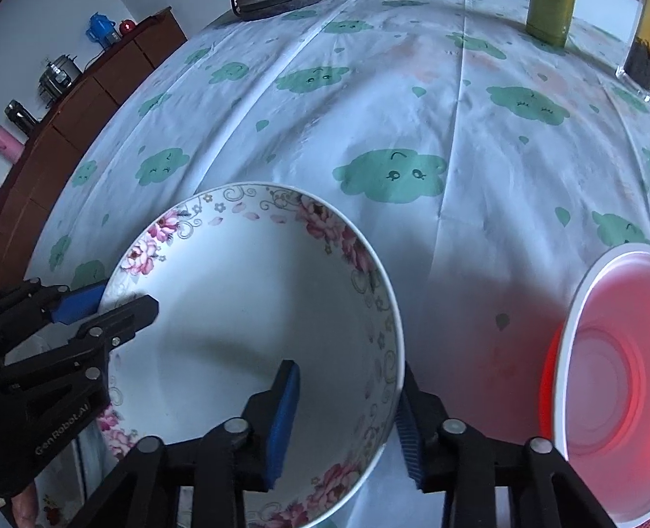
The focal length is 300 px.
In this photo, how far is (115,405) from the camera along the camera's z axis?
5.01 inches

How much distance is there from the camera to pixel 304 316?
0.140 meters

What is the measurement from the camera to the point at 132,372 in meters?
0.143

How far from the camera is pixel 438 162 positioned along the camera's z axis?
164 mm

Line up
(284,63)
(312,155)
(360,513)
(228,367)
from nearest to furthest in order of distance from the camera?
(360,513), (228,367), (312,155), (284,63)

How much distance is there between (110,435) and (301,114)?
0.817 ft

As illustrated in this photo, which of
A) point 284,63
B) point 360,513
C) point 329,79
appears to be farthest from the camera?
point 284,63

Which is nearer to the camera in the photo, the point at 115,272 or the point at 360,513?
the point at 360,513

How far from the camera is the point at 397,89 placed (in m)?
0.201

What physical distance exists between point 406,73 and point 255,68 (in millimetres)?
161

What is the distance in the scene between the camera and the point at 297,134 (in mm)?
198

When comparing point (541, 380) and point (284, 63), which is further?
point (284, 63)

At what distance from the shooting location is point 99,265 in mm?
203

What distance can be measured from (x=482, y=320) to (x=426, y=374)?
3.7cm

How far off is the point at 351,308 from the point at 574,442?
134 mm

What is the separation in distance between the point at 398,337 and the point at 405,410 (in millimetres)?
26

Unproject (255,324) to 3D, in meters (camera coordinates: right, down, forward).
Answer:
(-0.035, 0.030, 0.146)

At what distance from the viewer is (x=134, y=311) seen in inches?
5.46

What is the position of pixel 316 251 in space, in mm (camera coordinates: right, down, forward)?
(-4, -6, 144)

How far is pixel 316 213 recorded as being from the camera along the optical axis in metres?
0.136

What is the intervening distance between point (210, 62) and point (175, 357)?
37.5 cm

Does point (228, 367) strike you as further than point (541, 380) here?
Yes

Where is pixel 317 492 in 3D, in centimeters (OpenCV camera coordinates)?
(-0.4, 8.8, 9.1)
